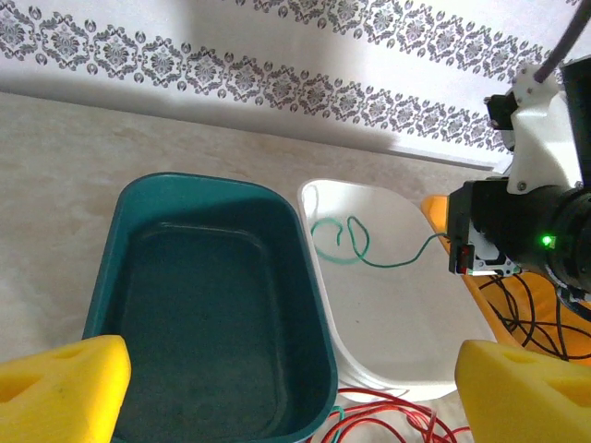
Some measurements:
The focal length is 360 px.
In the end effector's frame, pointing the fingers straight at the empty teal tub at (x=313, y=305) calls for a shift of 1.7 cm to the right and 11.4 cm down.
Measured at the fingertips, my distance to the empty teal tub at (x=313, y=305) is 20.0 cm.
